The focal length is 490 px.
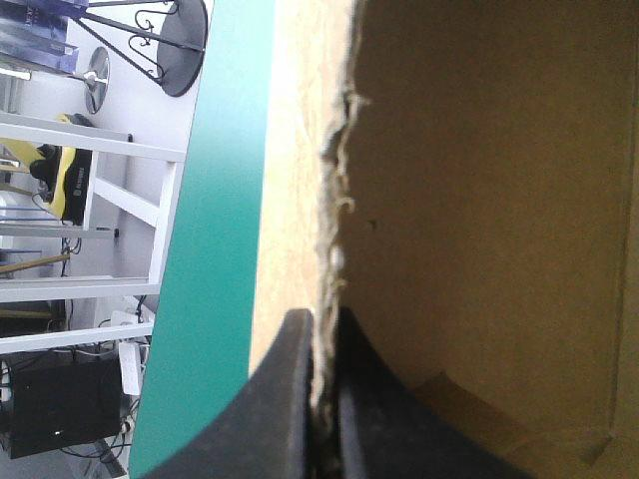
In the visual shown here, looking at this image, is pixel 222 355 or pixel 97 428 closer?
pixel 222 355

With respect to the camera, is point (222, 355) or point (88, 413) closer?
point (222, 355)

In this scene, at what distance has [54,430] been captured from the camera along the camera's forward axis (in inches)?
96.04

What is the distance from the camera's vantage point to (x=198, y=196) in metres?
0.55

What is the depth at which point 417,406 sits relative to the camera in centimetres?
7.6

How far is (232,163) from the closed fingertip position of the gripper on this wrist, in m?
0.41

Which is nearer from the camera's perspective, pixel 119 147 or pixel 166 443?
pixel 166 443

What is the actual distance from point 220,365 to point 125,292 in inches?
74.41

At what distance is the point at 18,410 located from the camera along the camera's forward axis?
2330 millimetres

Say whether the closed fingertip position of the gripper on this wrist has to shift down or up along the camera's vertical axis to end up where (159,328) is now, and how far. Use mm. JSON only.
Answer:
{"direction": "down", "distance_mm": 105}

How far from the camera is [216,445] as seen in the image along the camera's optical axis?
6.6 cm

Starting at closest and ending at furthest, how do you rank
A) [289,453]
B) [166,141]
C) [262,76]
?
[289,453] → [262,76] → [166,141]

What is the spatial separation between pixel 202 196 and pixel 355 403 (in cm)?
48.7

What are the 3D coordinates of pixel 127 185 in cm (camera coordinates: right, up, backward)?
(-115.7, 18.6, -304.1)

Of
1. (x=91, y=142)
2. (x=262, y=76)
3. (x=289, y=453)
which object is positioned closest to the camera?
(x=289, y=453)

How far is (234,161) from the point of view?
0.50 metres

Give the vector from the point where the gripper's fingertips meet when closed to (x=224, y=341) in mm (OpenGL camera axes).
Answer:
(-93, -95, -372)

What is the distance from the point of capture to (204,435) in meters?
0.07

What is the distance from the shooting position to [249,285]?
1.524ft

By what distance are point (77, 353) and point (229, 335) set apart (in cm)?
239.6

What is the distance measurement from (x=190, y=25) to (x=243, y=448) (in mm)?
2986

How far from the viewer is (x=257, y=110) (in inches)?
18.79

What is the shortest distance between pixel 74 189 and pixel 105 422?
152.3 cm

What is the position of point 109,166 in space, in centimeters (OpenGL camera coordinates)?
(-137.1, 32.7, -329.5)

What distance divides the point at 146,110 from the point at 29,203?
48.62 inches

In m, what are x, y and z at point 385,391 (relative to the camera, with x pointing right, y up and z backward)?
(0.011, -0.028, -0.080)

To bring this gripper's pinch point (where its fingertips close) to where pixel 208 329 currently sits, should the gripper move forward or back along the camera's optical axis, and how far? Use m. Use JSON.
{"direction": "forward", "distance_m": 0.396}
